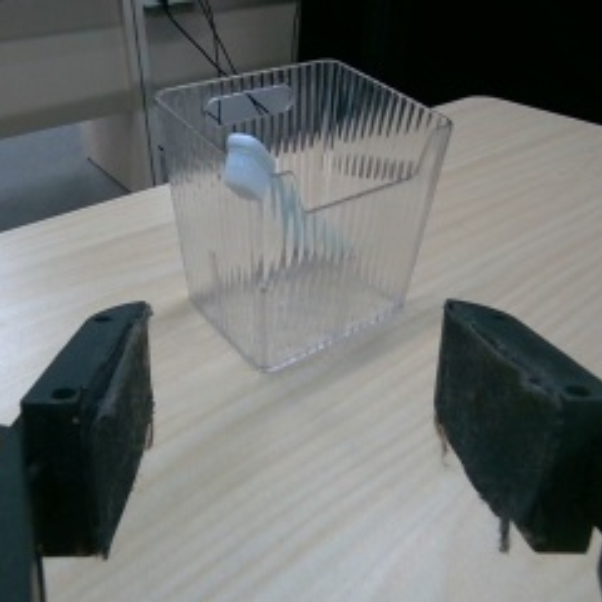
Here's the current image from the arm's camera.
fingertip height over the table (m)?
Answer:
The drop is 0.113 m.
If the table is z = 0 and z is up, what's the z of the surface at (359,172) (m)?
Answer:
It's 0.065 m up.
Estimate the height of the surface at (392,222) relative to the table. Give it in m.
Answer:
Its height is 0.064 m.
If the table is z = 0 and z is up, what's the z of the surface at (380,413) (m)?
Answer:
It's 0.000 m up.
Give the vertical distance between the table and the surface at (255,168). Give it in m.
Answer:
It's 0.116 m up.
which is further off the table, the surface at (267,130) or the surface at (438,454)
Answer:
It's the surface at (267,130).
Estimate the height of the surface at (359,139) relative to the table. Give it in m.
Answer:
Its height is 0.082 m.
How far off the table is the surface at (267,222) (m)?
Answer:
Its height is 0.086 m.
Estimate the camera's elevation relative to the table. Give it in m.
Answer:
It's 0.187 m up.
